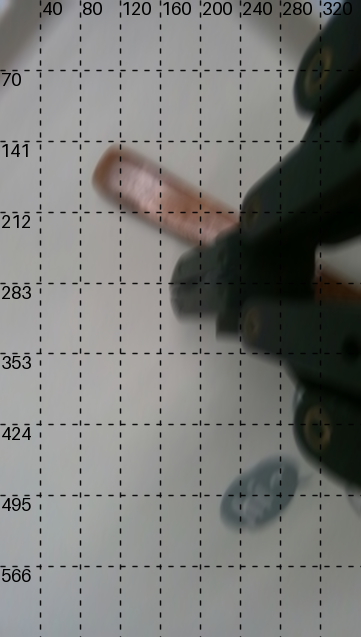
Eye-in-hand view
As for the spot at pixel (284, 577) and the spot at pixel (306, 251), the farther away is the spot at pixel (284, 577).
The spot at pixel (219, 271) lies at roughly 7.7 cm from the camera.
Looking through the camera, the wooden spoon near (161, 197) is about 11.4 cm away.
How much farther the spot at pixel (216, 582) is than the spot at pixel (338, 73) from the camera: 7.1 cm.
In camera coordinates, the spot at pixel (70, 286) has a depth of 12.3 cm.
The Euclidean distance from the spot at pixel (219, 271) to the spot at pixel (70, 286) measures 6.8 cm.
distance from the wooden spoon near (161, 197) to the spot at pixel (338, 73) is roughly 7.3 cm
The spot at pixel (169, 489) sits 12.1 cm from the camera.
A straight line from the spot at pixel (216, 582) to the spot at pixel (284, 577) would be 2.5 cm long.
